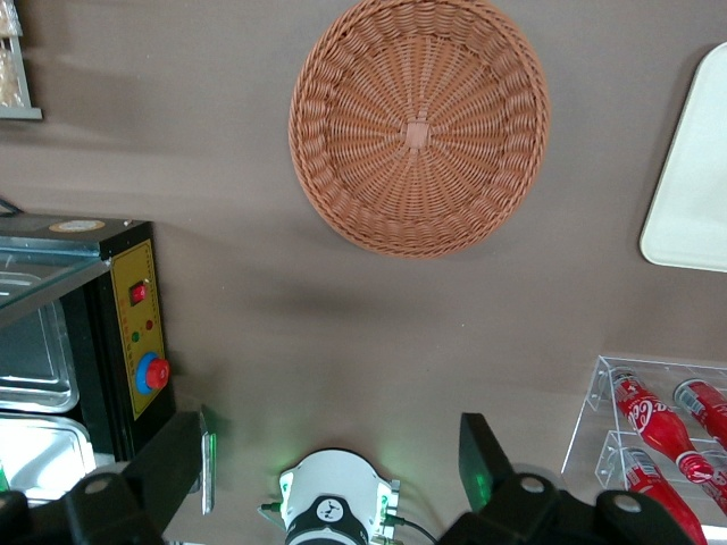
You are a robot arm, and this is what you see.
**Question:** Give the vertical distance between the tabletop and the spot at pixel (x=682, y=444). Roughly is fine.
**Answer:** 14 centimetres

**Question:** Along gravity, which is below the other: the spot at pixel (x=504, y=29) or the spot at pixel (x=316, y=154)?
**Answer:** the spot at pixel (x=316, y=154)

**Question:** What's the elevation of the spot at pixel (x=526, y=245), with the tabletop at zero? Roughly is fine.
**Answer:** 0 centimetres

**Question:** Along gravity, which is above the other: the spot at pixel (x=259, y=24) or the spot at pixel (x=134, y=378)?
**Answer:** the spot at pixel (x=134, y=378)

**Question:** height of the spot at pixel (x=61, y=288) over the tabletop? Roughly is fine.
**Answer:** 19 centimetres

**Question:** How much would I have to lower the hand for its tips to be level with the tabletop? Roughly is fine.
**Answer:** 45 centimetres

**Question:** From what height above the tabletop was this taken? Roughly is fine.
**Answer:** 58 centimetres

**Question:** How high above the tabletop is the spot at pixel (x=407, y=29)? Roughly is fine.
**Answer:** 2 centimetres

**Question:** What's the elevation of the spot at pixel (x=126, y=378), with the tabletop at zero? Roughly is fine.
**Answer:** 11 centimetres

